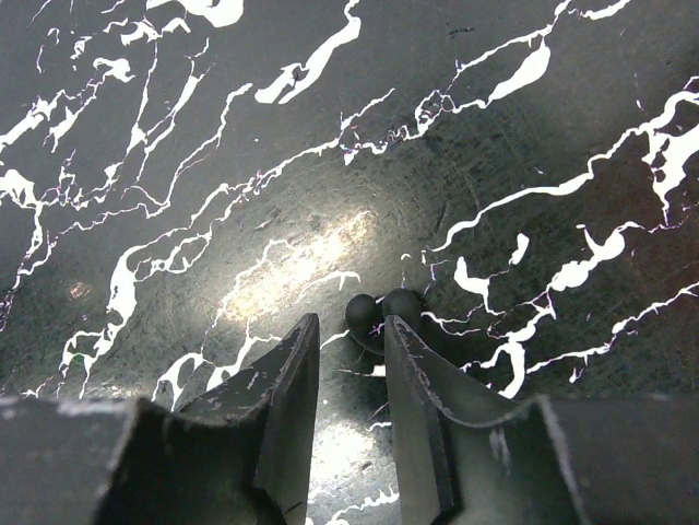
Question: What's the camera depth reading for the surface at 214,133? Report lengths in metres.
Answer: 0.184

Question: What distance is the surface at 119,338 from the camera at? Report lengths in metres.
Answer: 0.192

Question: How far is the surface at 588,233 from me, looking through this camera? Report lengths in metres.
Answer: 0.148

